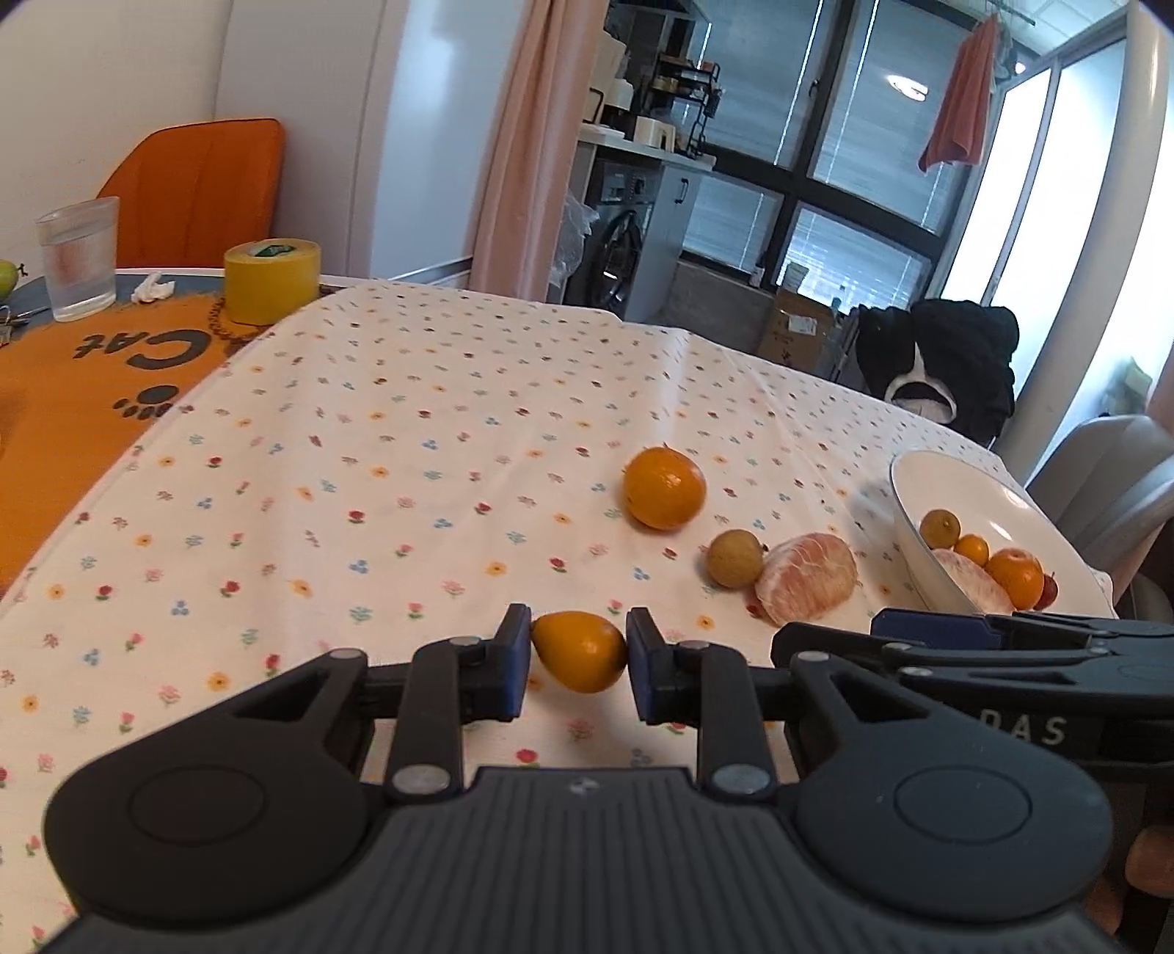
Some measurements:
For the small orange located at (662, 481) versus the white plate located at (927, 478), closer to the camera is the small orange.
In reality, the small orange located at (662, 481) is 38 millimetres wide.
The direct distance between the small orange located at (662, 481) and the flowered cloth located at (409, 461) works out to 118 millimetres.
The z-distance from the camera to the flowered cloth located at (409, 461) is 251 millimetres.
